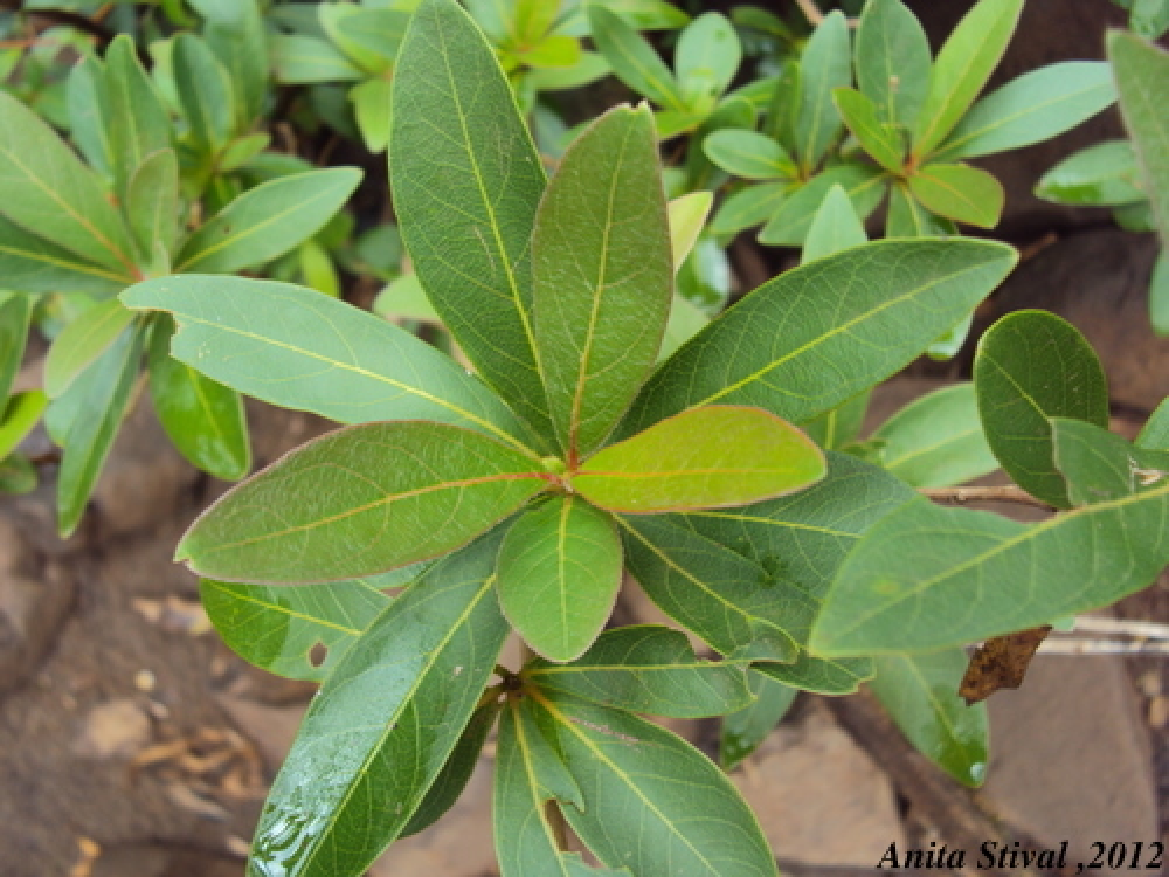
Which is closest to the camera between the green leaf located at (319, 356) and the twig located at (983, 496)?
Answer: green leaf
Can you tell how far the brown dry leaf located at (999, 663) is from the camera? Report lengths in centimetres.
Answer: 23.1
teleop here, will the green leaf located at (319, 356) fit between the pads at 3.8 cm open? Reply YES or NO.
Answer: YES
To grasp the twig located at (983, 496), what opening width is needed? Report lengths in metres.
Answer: 0.003
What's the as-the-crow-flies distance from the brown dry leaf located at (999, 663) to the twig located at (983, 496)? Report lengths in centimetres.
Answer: 3.7
